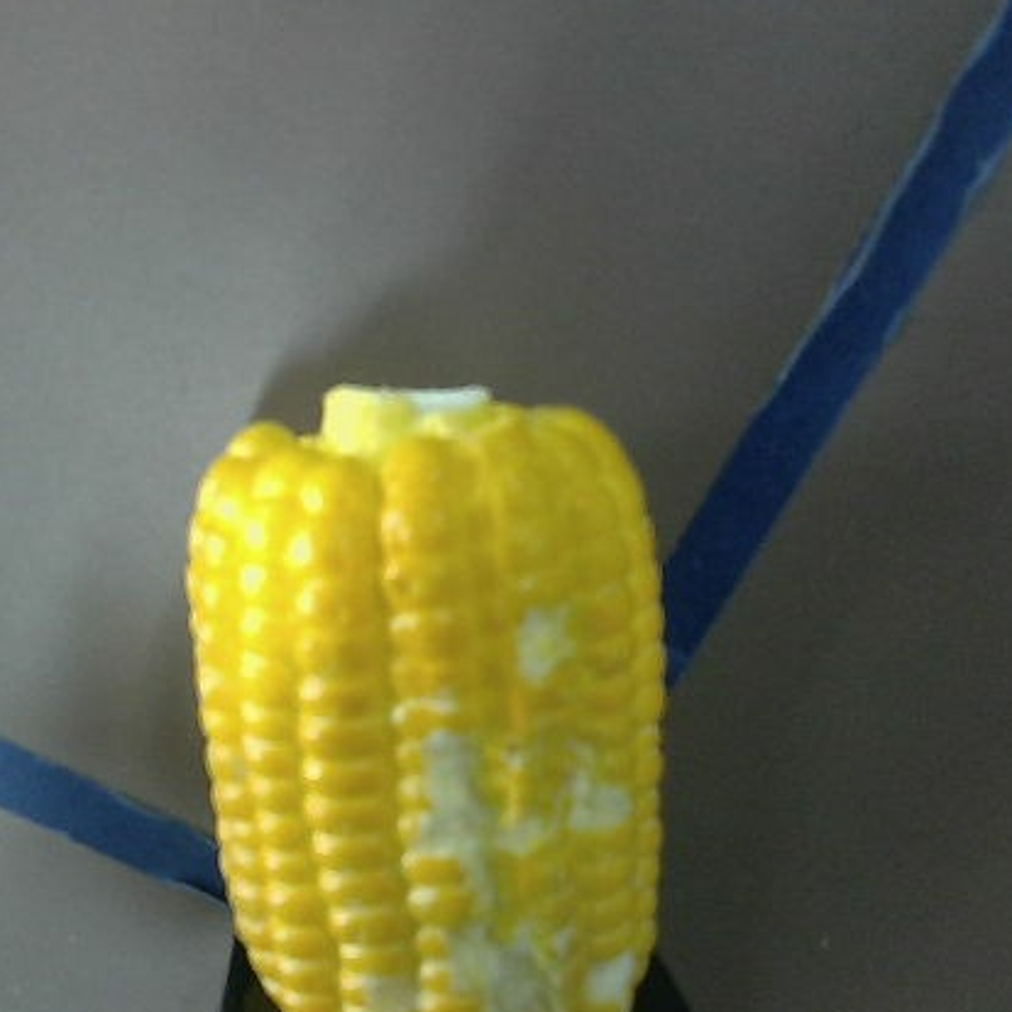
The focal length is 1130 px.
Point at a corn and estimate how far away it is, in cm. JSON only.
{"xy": [426, 614], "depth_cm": 10.3}
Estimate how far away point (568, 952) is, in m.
0.12
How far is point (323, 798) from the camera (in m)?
0.11
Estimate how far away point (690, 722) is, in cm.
15.4
